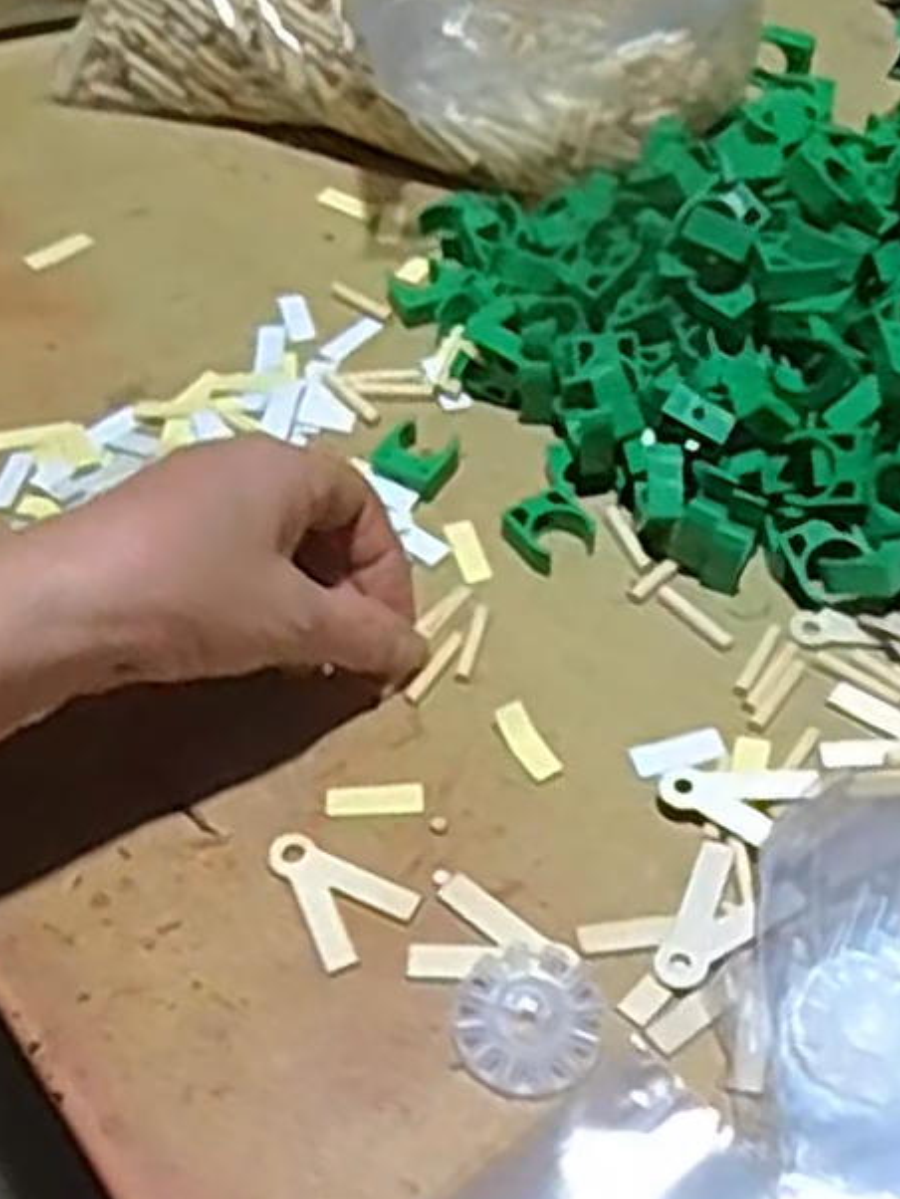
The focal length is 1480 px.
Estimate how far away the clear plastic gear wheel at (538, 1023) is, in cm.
38.2
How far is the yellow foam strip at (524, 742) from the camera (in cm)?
44.0
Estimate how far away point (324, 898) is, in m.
0.406
